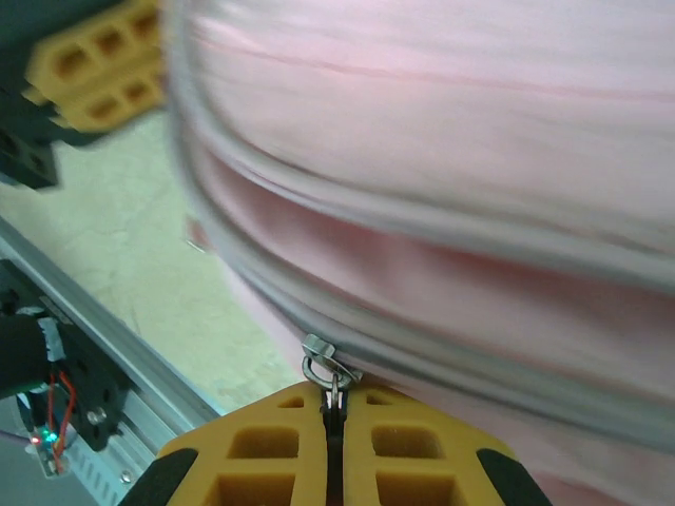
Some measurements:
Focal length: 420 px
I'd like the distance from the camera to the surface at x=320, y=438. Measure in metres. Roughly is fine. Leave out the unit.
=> 0.07
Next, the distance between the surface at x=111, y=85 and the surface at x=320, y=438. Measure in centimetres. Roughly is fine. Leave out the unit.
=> 12
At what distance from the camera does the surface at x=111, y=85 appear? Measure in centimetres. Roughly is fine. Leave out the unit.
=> 13
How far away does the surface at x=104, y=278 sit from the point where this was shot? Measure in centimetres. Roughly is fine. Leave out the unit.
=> 31
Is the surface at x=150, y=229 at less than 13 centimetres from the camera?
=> no
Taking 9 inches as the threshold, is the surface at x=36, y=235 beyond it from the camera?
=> yes
